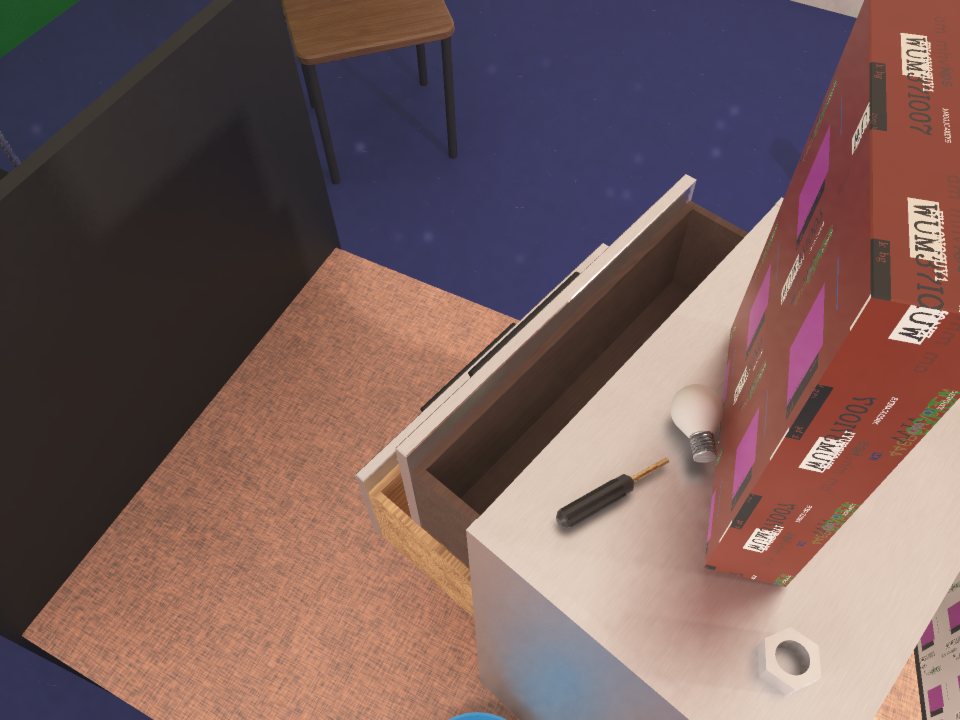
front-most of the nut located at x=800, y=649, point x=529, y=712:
The nut located at x=800, y=649.
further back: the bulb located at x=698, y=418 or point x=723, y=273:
Point x=723, y=273.
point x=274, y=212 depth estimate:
1.128 metres.
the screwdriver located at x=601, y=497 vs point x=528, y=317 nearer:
The screwdriver located at x=601, y=497.
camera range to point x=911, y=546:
0.540 metres.
